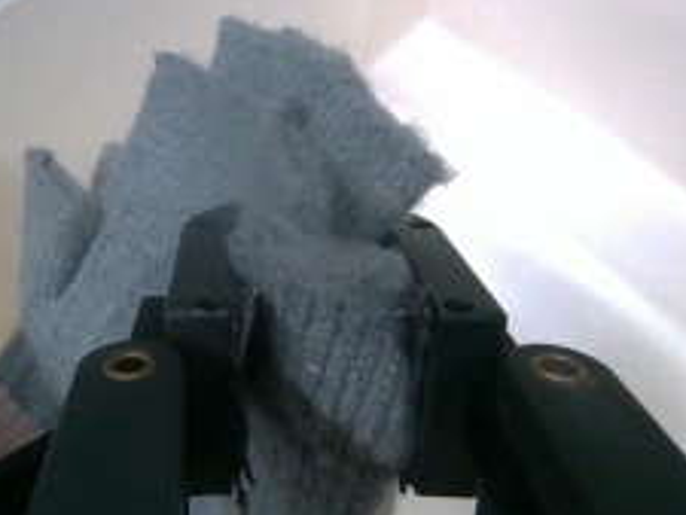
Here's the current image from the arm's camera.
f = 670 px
Operator: Say the depth of pixel (190, 397). Report lengths in millimetres.
Robot: 73
Operator: Measure how far pixel (190, 397) and pixel (675, 260) are from each other. Report lengths in millimetres.
Robot: 239
Operator: Pixel (672, 367) — depth (millimetres)?
Robot: 252
Operator: depth from camera for pixel (44, 239)
Report lengths in millimetres.
Robot: 106
